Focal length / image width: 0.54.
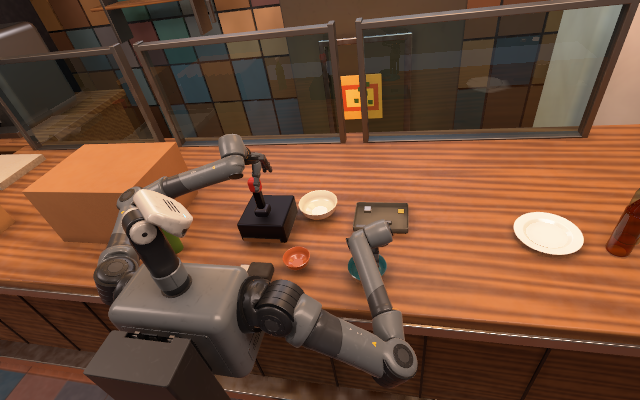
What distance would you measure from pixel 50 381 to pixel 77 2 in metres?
3.555

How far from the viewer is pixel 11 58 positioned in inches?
80.80

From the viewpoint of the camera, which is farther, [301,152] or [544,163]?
[301,152]

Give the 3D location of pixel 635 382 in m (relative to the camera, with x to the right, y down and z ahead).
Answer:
(1.161, 0.671, 1.292)

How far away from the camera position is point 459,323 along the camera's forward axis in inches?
43.09

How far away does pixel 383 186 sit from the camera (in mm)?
1643

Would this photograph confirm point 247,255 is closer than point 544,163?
Yes

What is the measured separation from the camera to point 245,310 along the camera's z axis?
2.469ft

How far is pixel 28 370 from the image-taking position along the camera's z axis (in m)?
2.222

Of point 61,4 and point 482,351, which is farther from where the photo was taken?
point 61,4

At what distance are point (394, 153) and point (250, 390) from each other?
4.791 feet

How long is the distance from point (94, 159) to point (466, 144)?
1.804 meters

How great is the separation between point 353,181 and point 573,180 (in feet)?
3.090

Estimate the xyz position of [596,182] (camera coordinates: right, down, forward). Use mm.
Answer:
(1157, -73, 1469)

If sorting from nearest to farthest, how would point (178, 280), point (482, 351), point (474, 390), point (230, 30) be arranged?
point (178, 280) → point (482, 351) → point (474, 390) → point (230, 30)

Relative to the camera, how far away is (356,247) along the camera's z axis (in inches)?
39.00

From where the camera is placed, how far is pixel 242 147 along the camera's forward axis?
106.4 centimetres

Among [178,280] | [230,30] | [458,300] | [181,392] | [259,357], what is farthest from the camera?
[230,30]

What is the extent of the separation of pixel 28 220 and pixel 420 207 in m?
1.976

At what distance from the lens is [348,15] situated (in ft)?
8.888

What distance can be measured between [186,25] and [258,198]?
3.037 m

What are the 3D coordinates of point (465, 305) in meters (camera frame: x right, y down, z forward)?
(0.462, 0.335, 1.115)

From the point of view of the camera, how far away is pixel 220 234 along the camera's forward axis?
1538mm
